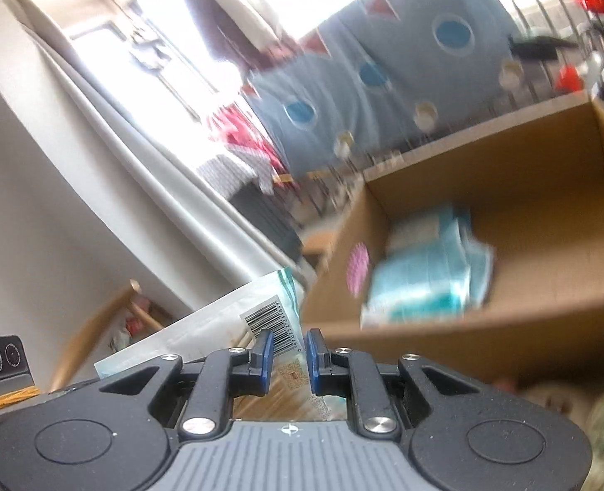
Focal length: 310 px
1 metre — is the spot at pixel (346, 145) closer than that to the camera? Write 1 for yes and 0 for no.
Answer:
0
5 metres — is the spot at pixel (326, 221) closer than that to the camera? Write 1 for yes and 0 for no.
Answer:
1
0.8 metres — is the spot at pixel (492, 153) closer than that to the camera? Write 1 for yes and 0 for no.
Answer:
1
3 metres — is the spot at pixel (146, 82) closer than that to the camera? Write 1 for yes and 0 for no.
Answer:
1
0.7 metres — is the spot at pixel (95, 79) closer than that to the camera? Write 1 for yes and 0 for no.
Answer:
0
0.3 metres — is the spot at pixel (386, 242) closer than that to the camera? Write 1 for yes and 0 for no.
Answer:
0
